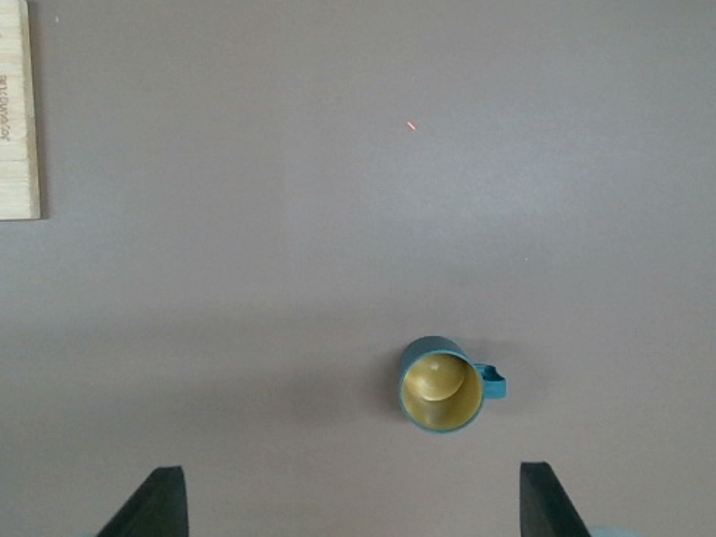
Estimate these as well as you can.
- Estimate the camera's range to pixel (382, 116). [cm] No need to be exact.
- Maybe 62 centimeters.
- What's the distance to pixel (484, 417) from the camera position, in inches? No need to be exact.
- It's 25 inches away.
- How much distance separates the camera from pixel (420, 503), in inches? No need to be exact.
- It's roughly 25 inches from the lens.
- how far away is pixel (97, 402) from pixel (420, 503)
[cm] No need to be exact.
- Roughly 38 centimeters in a straight line.
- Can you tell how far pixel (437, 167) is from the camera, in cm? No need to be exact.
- Estimated at 62 centimeters.
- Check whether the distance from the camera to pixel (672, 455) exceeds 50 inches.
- No
